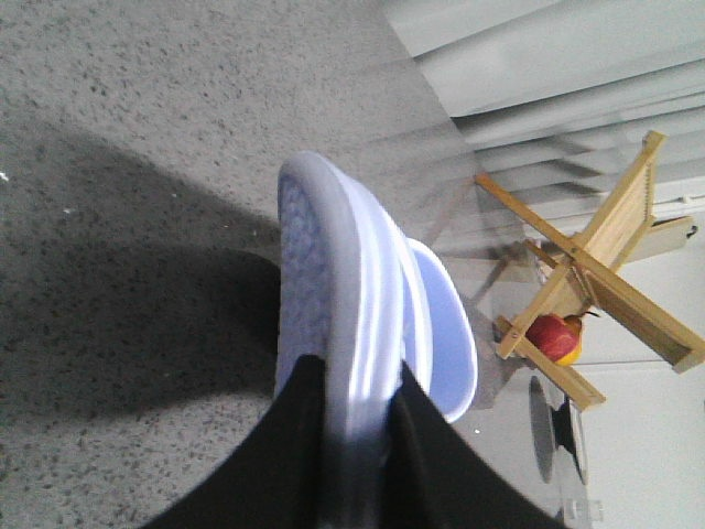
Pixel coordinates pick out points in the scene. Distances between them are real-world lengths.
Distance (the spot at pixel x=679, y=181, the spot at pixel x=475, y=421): 74.5 cm
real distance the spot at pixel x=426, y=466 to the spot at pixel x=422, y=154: 58.0 cm
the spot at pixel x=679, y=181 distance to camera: 109.5 cm
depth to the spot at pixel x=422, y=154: 63.5 cm
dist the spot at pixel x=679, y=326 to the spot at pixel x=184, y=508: 83.1 cm
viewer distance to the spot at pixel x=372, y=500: 8.9 cm
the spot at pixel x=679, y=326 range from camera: 74.8 cm
